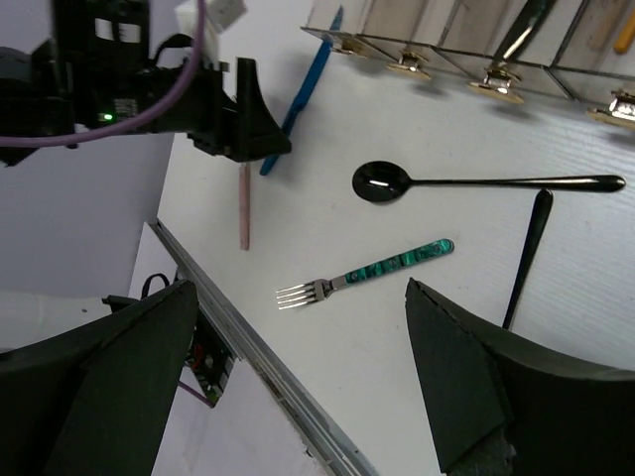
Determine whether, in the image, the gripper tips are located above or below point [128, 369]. Above
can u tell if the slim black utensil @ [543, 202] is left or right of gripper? Right
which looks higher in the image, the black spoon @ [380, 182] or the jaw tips The black spoon @ [380, 182]
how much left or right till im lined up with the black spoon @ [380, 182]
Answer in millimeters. Right by 62 millimeters
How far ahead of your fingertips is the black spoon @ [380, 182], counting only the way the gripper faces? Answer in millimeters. 186 millimeters
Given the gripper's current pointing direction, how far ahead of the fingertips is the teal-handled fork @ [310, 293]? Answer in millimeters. 154 millimeters
